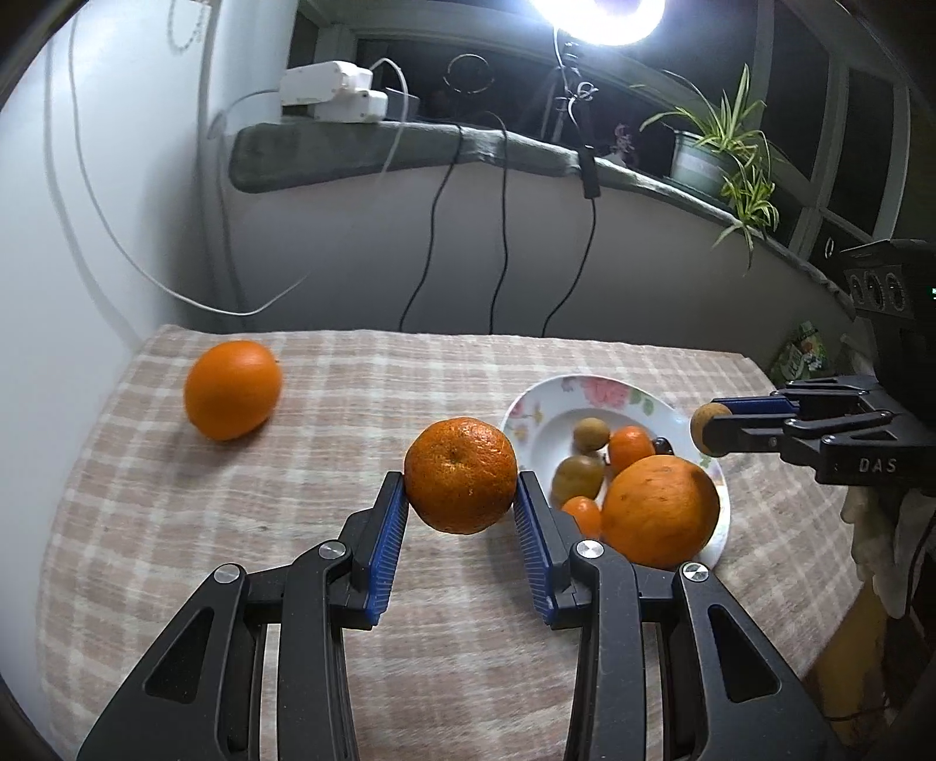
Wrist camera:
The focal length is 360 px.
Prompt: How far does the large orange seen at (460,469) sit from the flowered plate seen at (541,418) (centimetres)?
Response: Close to 15.4 cm.

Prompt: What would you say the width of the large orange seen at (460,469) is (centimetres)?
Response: It's about 3.6 cm across.

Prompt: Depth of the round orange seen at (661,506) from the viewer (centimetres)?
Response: Around 15.6 cm.

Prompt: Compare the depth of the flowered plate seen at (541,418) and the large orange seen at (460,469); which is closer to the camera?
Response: The large orange, it seems.

